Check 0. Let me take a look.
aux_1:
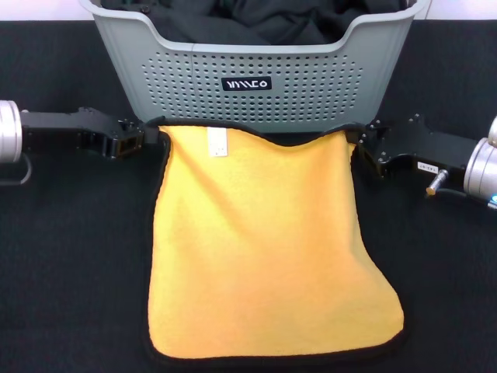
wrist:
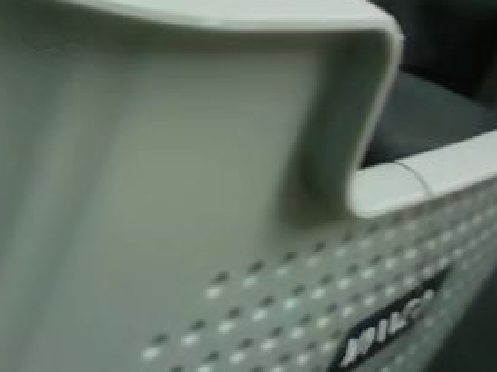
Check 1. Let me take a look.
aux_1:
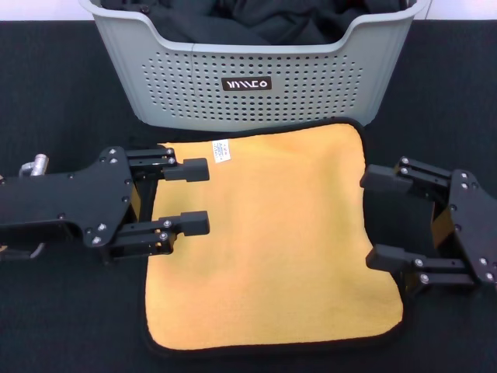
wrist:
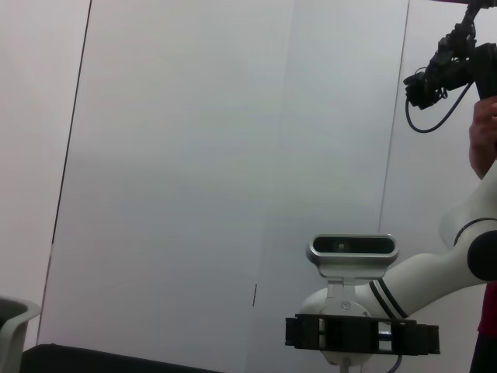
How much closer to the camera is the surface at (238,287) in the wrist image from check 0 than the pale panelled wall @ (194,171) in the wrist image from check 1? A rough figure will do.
0.71 m
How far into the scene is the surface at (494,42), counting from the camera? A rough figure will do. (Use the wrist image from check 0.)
0.31 m
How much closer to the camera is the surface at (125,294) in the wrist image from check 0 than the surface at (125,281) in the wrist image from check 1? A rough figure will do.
0.72 m
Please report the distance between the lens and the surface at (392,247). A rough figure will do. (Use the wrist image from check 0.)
0.23 m
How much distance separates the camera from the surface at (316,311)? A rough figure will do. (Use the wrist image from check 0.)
0.22 m
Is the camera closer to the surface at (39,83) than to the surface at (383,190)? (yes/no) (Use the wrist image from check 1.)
yes
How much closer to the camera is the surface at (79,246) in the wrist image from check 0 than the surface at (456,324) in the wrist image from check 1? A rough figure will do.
0.91 m
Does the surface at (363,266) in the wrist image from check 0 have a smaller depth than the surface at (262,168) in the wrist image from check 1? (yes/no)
yes
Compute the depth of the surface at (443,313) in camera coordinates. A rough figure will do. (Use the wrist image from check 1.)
1.04 m
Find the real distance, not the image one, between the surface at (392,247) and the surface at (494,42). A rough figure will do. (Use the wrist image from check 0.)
0.10 m
